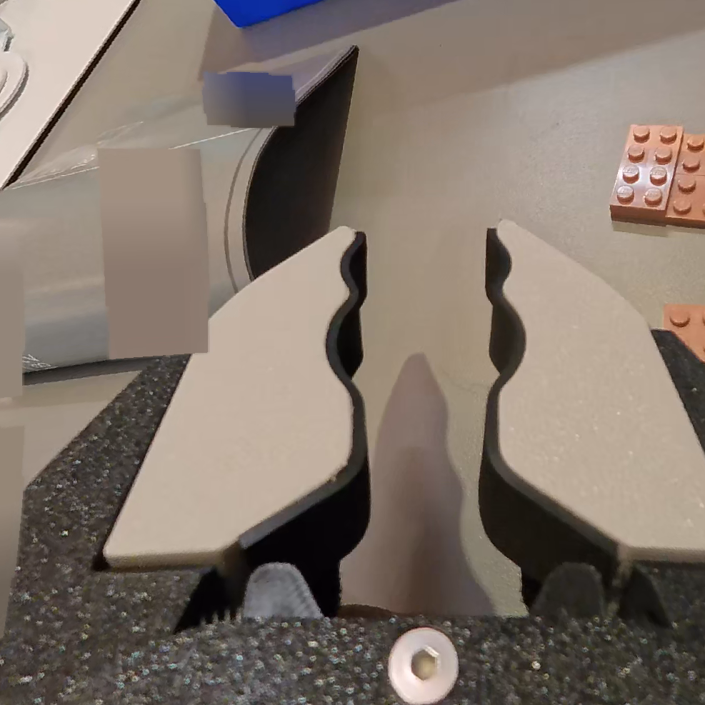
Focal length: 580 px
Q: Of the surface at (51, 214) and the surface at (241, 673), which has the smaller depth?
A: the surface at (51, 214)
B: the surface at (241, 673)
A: B: the surface at (241, 673)
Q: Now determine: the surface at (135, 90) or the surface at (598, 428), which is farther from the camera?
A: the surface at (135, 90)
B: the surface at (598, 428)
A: A: the surface at (135, 90)
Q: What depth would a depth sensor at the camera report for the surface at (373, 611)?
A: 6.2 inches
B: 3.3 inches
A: A: 6.2 inches
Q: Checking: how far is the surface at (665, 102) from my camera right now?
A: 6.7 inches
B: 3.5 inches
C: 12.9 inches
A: A: 6.7 inches
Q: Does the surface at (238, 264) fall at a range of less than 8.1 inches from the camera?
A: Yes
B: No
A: A: Yes
